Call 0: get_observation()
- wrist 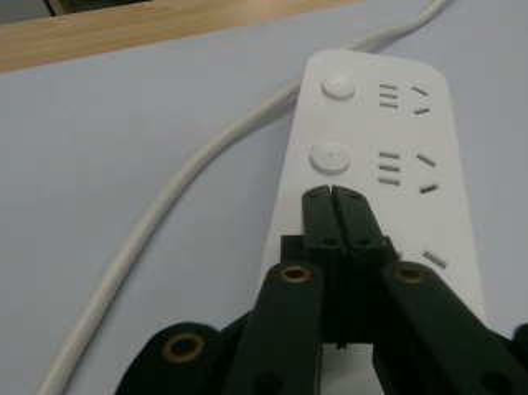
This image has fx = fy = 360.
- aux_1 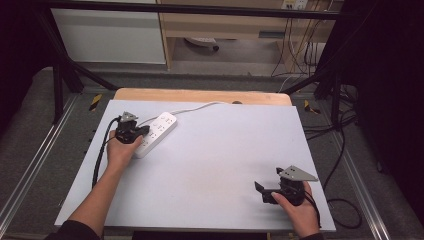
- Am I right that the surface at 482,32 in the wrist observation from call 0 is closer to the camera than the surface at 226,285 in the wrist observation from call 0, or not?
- Nope.
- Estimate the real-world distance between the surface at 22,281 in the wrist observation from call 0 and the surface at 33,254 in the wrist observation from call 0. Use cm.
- About 1.2 cm, straight-line.
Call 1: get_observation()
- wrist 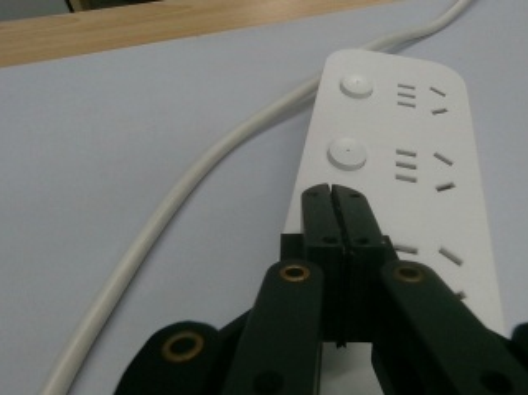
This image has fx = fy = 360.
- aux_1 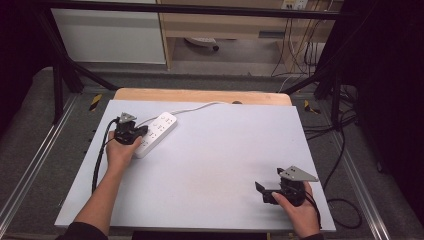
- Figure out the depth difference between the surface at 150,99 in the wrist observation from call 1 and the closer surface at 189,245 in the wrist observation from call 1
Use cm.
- The surface at 150,99 in the wrist observation from call 1 sits 5.3 cm further back.
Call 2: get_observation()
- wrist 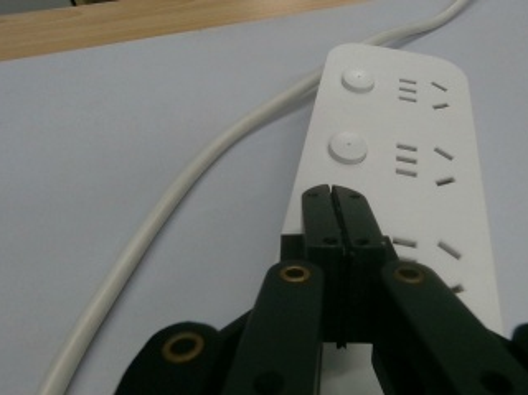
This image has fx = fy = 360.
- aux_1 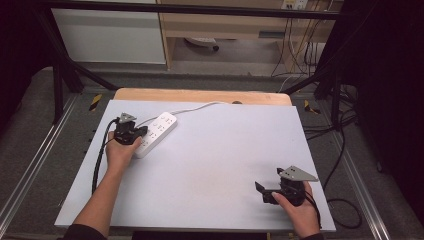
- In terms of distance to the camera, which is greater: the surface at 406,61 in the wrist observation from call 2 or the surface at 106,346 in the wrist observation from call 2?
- Probably the surface at 406,61 in the wrist observation from call 2.
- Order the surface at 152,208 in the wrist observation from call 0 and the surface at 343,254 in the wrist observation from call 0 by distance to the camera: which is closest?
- The surface at 343,254 in the wrist observation from call 0 sits closer.
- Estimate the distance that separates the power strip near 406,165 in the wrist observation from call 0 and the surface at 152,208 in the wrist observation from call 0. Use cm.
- Around 10.3 cm.
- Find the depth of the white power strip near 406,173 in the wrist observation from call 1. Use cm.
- I'd estimate 12.9 cm.
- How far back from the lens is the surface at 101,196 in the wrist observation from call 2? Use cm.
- About 16.1 cm from the camera.
